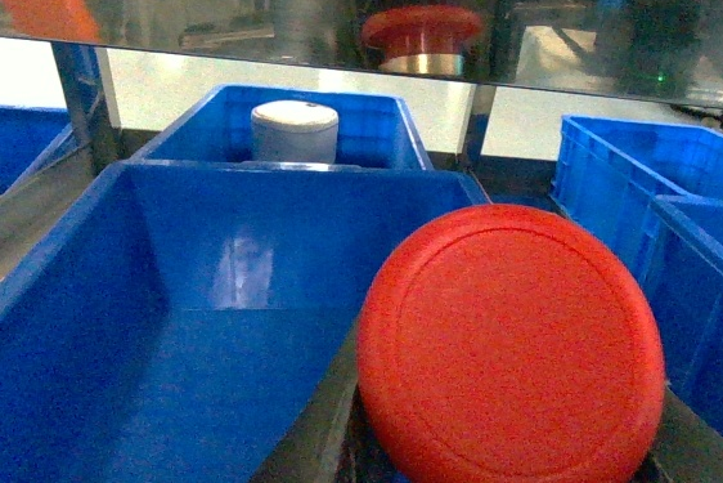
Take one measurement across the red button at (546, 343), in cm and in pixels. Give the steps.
True span ~ 3.8 cm
Opposite edges: (356, 343), (660, 343)
Span in pixels = 660 - 356 = 304 px
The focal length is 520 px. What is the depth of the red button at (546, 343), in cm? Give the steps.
Depth = focal length * true span / span in pixels = 520 * 3.8 / 304 = 6.5 cm
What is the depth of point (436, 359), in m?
0.063
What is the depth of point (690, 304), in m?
0.532
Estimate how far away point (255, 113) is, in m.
0.846
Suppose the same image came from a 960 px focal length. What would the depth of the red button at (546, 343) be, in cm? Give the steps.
Depth = focal length * true span / span in pixels = 960 * 3.8 / 304 = 12.0 cm
